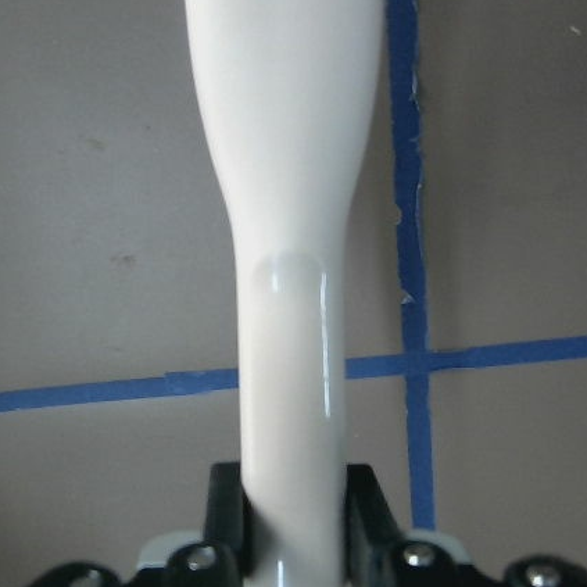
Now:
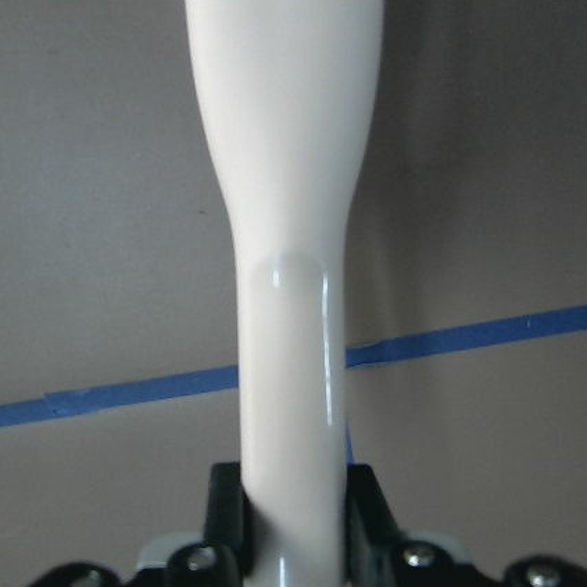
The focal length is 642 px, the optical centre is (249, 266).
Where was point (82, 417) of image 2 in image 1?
[194, 396]
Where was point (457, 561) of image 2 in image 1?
on the gripper
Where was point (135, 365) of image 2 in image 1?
hidden
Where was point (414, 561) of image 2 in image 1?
on the gripper
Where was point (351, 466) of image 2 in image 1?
on the gripper
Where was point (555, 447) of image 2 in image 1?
out of view
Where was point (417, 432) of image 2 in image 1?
[488, 433]
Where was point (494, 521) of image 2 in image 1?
[550, 523]
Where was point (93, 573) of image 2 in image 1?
on the gripper
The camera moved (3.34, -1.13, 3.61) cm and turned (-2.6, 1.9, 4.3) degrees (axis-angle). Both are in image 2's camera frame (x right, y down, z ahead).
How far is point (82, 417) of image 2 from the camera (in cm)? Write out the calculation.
Match in image 1: (194, 396)
Lens distortion: small
Without the rotation = (194, 396) rotated by (2.6, -1.9, -4.3) degrees = (182, 371)
Shift in x = 182 - 82 = 100 px
Pixels from centre = 182 - 249 = -67 px
Depth = (focal length * move right - pixels from centre * move ahead) / shift = (642 * 3.34 - (-67) * 3.61) / 100 = (2144.28 - (-241.87)) / 100 = 2386.15 / 100 = 23.9 cm
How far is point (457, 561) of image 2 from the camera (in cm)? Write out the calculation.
Match in image 1: it moves with the camera, so can't triangulate
Depth by eye: about 11.4 cm
